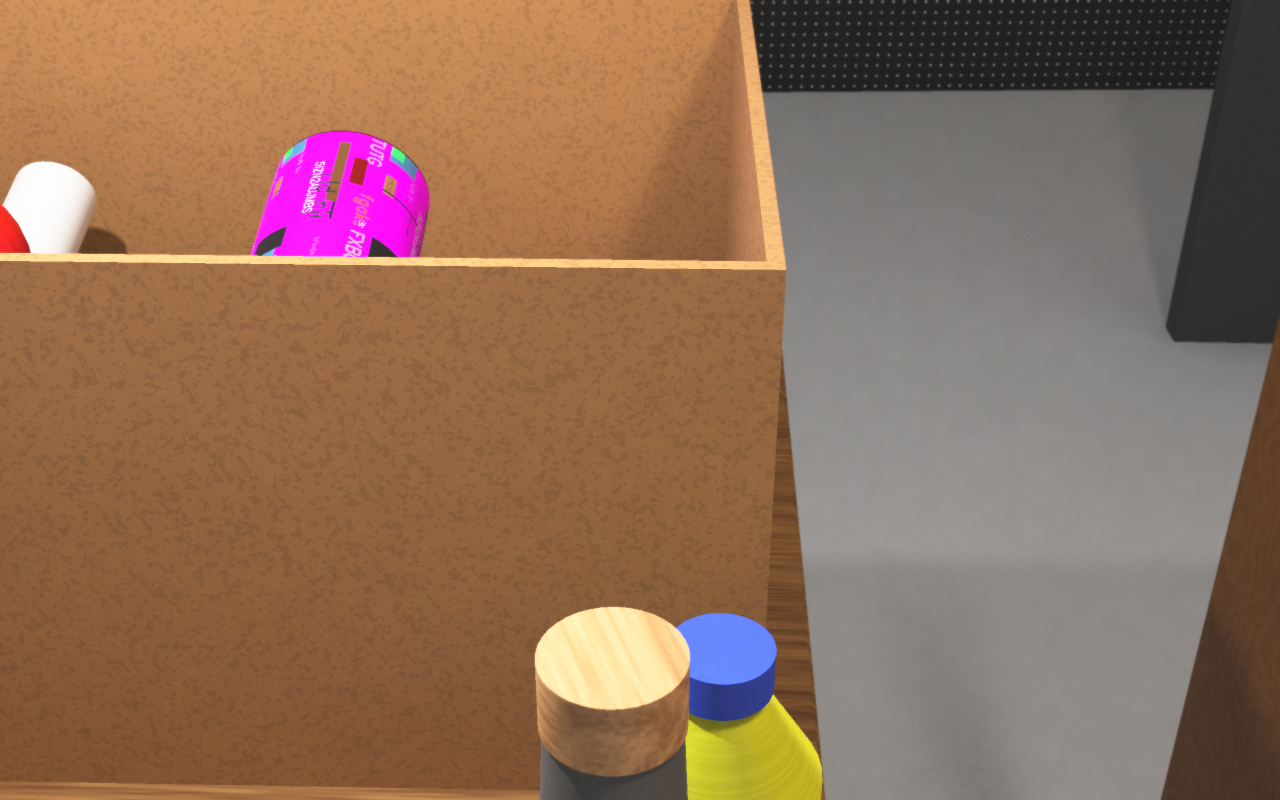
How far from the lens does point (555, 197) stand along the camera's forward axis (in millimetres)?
773

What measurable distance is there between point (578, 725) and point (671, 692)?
0.061 feet

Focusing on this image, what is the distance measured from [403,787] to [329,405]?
6.68 inches

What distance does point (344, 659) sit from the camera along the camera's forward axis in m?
0.549

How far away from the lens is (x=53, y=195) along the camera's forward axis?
72.0 cm

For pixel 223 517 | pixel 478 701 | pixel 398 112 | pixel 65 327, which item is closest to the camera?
pixel 65 327

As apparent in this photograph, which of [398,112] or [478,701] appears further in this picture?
[398,112]

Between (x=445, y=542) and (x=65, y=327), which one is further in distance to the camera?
(x=445, y=542)

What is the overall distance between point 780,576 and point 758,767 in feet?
0.901

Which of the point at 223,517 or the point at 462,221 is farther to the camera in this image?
the point at 462,221

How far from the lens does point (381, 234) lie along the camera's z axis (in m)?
0.605

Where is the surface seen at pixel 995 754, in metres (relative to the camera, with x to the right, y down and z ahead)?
(0.390, 0.389, 1.681)

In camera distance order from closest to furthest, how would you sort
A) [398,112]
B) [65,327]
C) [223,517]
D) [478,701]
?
[65,327]
[223,517]
[478,701]
[398,112]

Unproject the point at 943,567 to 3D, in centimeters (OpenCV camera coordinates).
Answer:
(39.0, 21.5, 196.9)

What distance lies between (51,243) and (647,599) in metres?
0.352

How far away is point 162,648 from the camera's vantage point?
0.548m

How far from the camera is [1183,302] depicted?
2444 millimetres

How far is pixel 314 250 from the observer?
584 millimetres

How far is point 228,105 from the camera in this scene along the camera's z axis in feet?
2.466

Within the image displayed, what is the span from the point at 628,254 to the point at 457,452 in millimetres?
306

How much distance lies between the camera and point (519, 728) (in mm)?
564

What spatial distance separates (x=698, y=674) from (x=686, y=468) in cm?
10.4

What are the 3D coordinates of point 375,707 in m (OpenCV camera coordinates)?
(-0.097, 0.112, 0.560)
